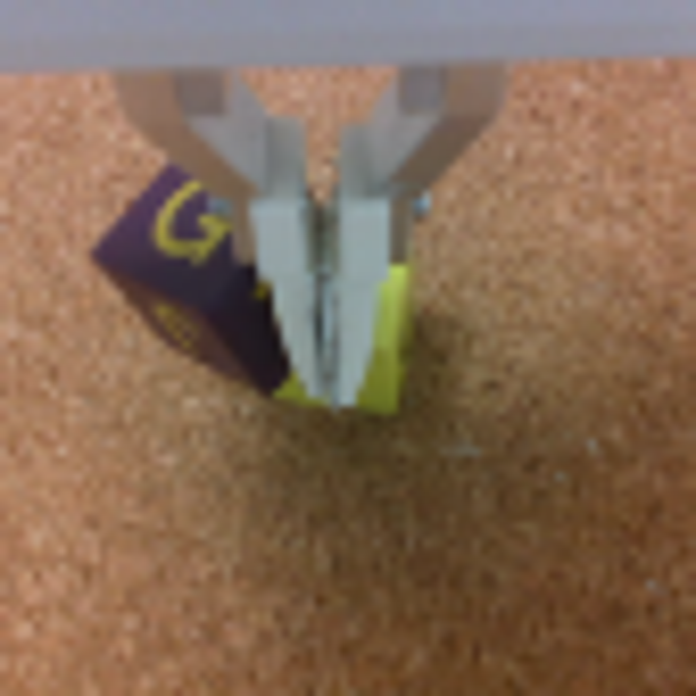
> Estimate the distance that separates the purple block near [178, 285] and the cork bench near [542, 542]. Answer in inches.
approximately 4.1 inches
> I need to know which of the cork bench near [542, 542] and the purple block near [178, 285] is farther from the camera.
the cork bench
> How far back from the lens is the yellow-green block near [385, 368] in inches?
approximately 8.2 inches
